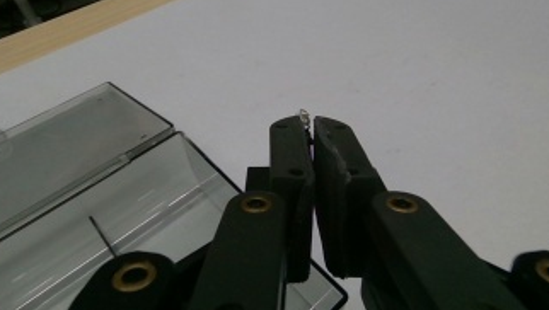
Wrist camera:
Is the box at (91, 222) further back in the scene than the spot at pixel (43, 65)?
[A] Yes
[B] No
[B]
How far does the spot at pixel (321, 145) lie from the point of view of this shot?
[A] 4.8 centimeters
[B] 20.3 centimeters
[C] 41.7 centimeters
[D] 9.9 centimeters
[D]
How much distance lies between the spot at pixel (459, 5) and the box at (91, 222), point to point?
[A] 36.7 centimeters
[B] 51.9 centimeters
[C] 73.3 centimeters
[A]
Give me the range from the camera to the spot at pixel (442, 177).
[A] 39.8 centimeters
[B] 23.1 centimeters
[B]
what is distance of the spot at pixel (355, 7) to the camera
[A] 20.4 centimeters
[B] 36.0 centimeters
[B]
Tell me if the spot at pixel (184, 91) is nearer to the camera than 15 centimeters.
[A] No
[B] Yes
[A]
